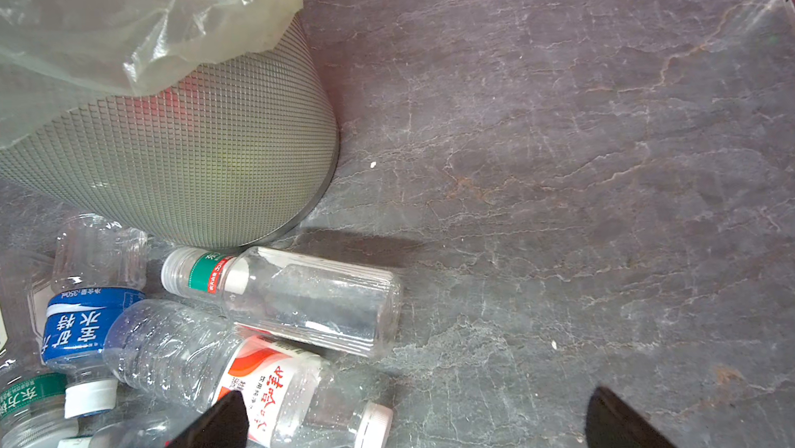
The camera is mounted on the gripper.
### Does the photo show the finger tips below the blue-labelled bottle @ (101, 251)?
Yes

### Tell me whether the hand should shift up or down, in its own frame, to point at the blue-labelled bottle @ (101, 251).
Down

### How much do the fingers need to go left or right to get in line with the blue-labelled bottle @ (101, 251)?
Left 27.9 cm

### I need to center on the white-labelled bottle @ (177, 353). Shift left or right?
Left

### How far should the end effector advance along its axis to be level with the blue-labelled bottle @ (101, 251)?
About 21.0 cm

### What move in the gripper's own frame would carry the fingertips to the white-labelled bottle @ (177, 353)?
Left 17.2 cm, down 11.8 cm and forward 12.8 cm

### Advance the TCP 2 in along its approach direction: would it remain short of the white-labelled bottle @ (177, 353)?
Yes

